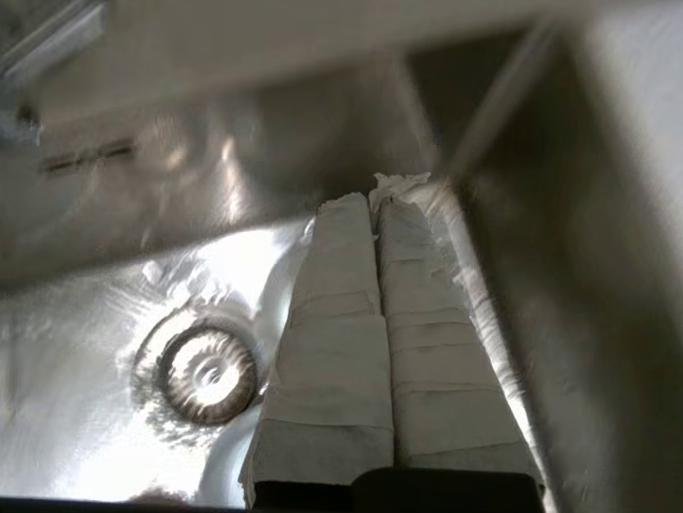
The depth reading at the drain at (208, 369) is 0.423 m.
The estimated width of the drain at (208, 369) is 0.082 m.
